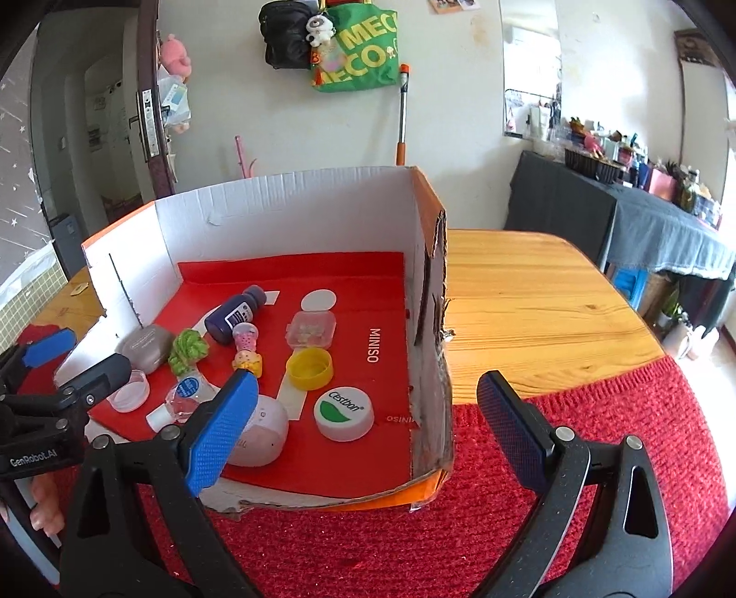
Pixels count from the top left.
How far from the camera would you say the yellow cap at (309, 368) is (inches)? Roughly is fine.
7 inches.
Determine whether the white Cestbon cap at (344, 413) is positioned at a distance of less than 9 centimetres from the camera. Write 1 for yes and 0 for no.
0
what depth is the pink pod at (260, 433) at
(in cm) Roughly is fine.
12 centimetres.
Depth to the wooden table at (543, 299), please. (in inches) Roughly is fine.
10 inches.
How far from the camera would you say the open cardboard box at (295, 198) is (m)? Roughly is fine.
0.24 metres.
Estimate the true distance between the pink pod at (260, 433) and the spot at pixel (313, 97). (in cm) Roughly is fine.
126 centimetres.
